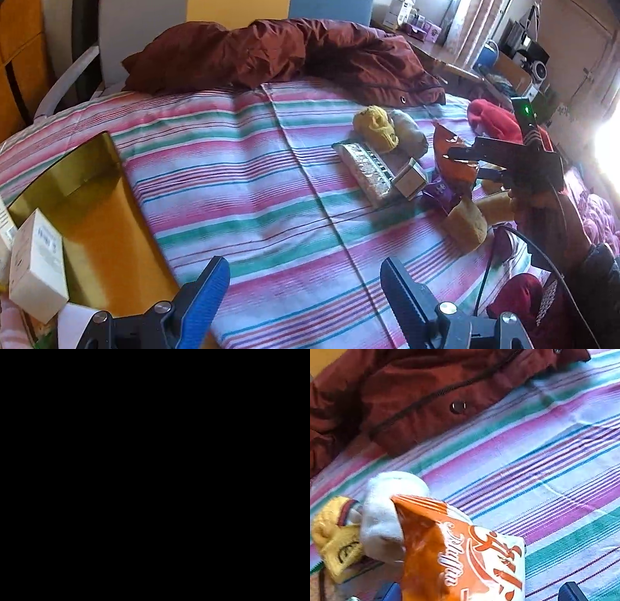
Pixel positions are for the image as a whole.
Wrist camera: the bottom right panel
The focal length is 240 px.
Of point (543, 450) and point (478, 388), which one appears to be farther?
point (478, 388)

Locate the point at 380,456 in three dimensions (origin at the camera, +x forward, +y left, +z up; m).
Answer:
(0.278, 0.103, 0.025)

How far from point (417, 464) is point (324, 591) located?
0.16 m

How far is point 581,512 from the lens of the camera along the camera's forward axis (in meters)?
0.15

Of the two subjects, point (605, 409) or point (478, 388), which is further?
point (478, 388)

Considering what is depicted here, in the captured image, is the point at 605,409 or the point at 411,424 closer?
the point at 605,409

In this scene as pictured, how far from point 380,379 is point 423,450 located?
0.11 meters

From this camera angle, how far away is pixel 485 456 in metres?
0.21

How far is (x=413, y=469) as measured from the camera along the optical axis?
0.24 metres

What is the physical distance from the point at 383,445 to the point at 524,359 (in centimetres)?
17.9

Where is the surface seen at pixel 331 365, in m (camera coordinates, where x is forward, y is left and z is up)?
(0.275, 0.187, 0.163)

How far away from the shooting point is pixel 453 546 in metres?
0.10

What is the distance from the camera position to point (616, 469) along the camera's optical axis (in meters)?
0.16

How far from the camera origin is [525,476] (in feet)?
0.60

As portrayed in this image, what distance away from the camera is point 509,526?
0.541 ft

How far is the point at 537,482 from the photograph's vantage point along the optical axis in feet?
0.58

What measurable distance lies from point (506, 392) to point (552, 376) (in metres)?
0.06
